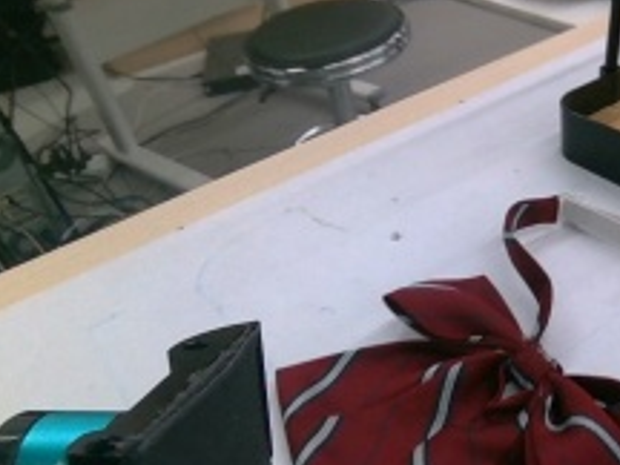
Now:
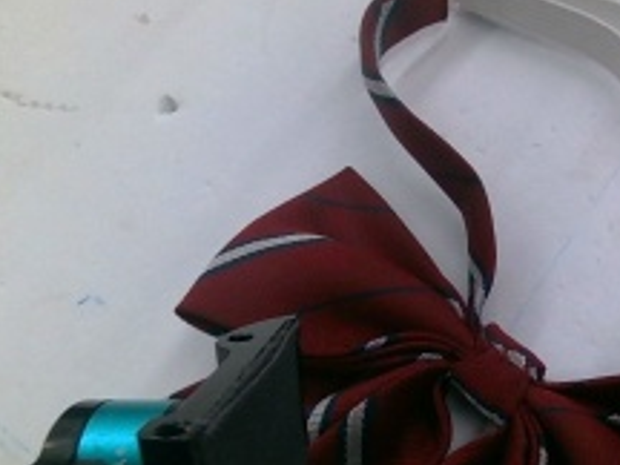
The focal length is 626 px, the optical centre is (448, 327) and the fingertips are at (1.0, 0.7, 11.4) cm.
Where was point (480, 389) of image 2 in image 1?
[523, 368]
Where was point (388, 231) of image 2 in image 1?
[496, 299]
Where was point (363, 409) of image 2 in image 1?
[459, 367]
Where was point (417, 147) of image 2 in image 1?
[521, 265]
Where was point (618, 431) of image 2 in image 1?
[596, 404]
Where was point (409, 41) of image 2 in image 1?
[532, 229]
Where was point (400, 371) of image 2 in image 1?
[483, 353]
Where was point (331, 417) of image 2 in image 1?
[441, 369]
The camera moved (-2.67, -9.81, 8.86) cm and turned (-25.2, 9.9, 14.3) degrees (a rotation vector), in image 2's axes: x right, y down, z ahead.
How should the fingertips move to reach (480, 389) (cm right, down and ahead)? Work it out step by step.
In image 1: (523, 368)
Lens distortion: small
With the camera's turn undone = (523, 368) rotated by (25.2, -9.9, -14.3) degrees = (387, 76)
Shift in y = 76 - 389 = -313 px
Pixels from centre = 76 - 327 = -251 px
Depth = (focal length · move down - pixels from centre · move ahead) / shift = (626 · (-9.81) - (-251) · 8.86) / (-313) = (-6141.06 - (-2223.86)) / (-313) = -3917.2 / (-313) = 12.5 cm
Right of the camera = (x - centre x) · depth / focal length = (480 - 448) · 12.5 / 626 = 0.6 cm
Down from the camera = (y - centre y) · depth / focal length = (389 - 327) · 12.5 / 626 = 1.2 cm
Offset = (right, down, depth) - fingertips = (0.6, 1.2, 12.5) - (1.0, 0.7, 11.4) = (-0.4, 0.5, 1.1) cm
Would closing now pinch that exact spot? maybe
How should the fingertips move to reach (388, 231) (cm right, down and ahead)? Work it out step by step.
In image 1: (496, 299)
Lens distortion: small
With the camera's turn undone = (496, 299) rotated by (25.2, -9.9, -14.3) degrees = (338, 1)
Shift in y = 1 - 231 = -230 px
Pixels from centre = 1 - 327 = -326 px
Depth = (focal length · move down - pixels from centre · move ahead) / shift = (626 · (-9.81) - (-326) · 8.86) / (-230) = (-6141.06 - (-2888.36)) / (-230) = -3252.7 / (-230) = 14.1 cm
Right of the camera = (x - centre x) · depth / focal length = (388 - 448) · 14.1 / 626 = -1.4 cm
Down from the camera = (y - centre y) · depth / focal length = (231 - 327) · 14.1 / 626 = -2.2 cm
Offset = (right, down, depth) - fingertips = (-1.4, -2.2, 14.1) - (1.0, 0.7, 11.4) = (-2.4, -2.9, 2.7) cm
Would closing now pinch that exact spot? no
